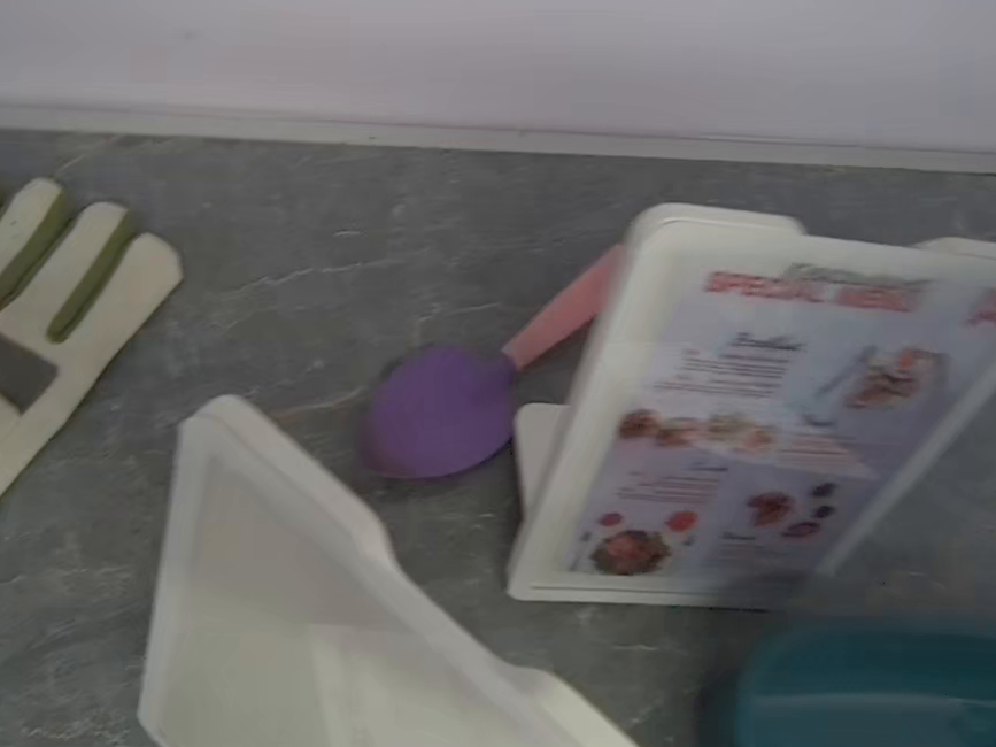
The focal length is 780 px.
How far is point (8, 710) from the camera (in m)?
0.348
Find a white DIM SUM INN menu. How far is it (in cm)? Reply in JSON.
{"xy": [787, 367], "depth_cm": 30.0}
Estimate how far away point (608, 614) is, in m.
0.418
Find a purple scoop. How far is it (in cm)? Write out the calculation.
Pixel: (442, 406)
Edges: (365, 410), (513, 415)
Size in pixels = sqrt((513 - 365)^2 + (415 - 410)^2) = 148 px
Actual size: about 8.6 cm
Depth = focal length * actual size / size in pixels = 780 * 8.6 / 148 = 45.3 cm
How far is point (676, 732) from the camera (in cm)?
39.5
